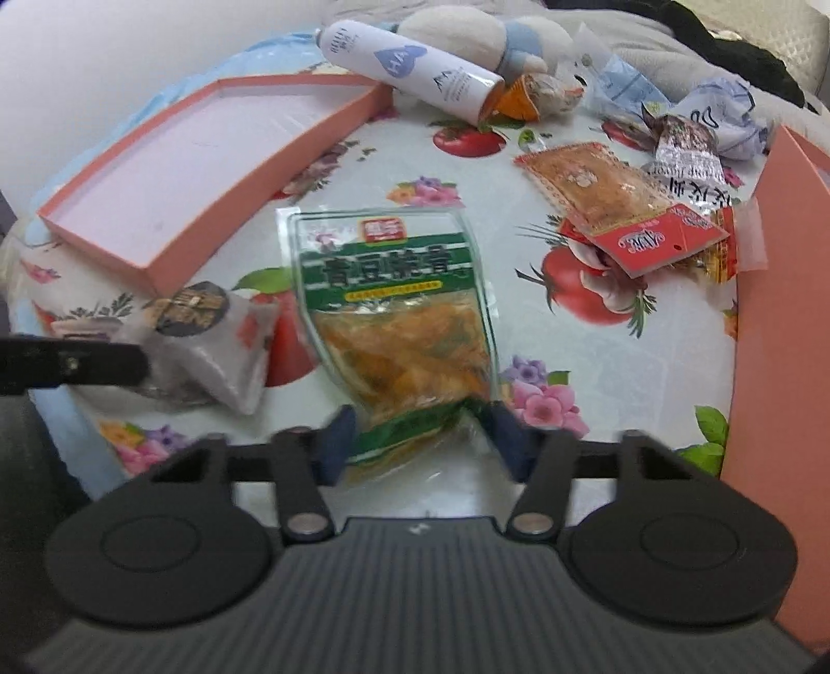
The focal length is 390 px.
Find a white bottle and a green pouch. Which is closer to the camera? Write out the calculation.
White bottle: pixel (409, 68), depth ≈ 31.6 cm
Green pouch: pixel (393, 311), depth ≈ 14.6 cm
Depths: 14.6 < 31.6
Closer: green pouch
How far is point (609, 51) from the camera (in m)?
0.374
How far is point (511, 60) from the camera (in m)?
0.360
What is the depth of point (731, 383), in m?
0.171
